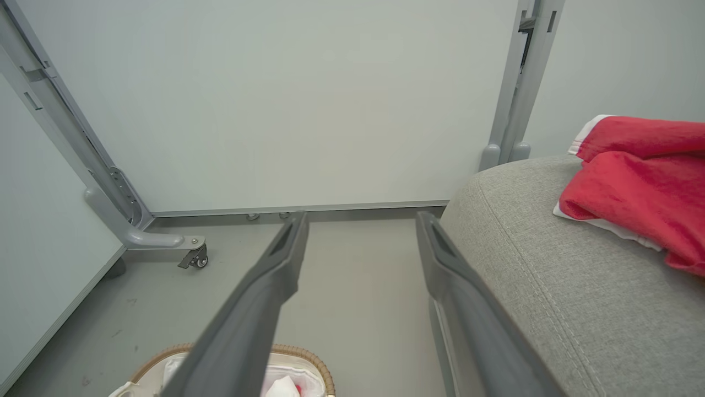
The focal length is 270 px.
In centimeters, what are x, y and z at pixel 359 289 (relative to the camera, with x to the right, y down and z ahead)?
(1.6, 20.7, 60.9)

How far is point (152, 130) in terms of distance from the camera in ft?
2.05

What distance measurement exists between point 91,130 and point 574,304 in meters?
0.93

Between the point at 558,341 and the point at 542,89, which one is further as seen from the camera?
the point at 542,89

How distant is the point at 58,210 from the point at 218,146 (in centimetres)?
34.0

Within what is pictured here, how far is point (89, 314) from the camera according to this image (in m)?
0.61

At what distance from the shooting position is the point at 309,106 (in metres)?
0.58

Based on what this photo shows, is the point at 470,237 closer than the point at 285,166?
Yes

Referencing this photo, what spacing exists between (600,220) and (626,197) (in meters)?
0.03

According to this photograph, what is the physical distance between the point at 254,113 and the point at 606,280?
62.1cm

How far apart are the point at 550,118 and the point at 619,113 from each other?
14.7 centimetres

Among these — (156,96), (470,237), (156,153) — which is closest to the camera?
(470,237)

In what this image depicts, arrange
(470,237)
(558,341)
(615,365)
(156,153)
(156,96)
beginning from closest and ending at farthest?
(615,365) → (558,341) → (470,237) → (156,96) → (156,153)

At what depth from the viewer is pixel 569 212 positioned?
0.25 m

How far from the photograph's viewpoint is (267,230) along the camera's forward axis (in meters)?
0.80

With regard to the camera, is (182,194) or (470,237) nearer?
(470,237)

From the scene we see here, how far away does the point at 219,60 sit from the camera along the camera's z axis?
528mm

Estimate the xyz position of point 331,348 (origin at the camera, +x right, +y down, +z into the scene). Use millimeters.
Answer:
(-39, 288, 512)

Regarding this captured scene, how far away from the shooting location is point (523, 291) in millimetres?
238

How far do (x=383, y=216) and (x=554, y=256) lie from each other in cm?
57.0

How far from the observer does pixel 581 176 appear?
25.1 cm

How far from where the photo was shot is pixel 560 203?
25.9 centimetres

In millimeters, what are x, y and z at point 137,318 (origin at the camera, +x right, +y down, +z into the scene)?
(-490, 277, 598)
